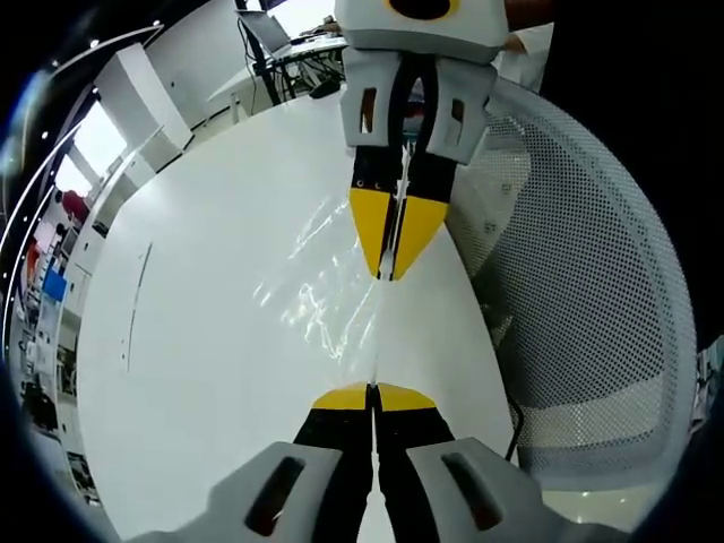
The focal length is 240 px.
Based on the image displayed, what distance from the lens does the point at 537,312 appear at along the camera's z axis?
0.18 metres

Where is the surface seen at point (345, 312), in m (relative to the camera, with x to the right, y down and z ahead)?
(-0.023, 0.041, 0.237)

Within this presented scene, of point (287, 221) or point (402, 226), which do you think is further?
point (287, 221)

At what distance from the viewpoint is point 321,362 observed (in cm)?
21.7

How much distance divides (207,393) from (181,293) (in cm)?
16.7

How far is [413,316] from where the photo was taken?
0.735ft

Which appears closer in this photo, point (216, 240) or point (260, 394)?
point (260, 394)

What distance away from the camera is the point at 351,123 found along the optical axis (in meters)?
0.11

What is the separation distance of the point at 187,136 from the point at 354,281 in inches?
178.02

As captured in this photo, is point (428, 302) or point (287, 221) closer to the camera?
point (428, 302)

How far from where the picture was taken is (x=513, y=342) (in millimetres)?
201

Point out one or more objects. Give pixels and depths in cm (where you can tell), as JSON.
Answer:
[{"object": "clear zip bag", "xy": [339, 283]}, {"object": "table", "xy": [204, 339], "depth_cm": 24.7}, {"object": "chair", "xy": [588, 317]}]

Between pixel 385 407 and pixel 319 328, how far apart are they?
160mm

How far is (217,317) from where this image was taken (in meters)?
0.26

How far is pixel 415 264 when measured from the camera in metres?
0.25

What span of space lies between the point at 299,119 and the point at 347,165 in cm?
28.0

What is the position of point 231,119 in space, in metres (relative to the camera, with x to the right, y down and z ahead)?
(-2.101, -2.338, 2.678)

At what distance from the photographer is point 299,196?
1.087 ft
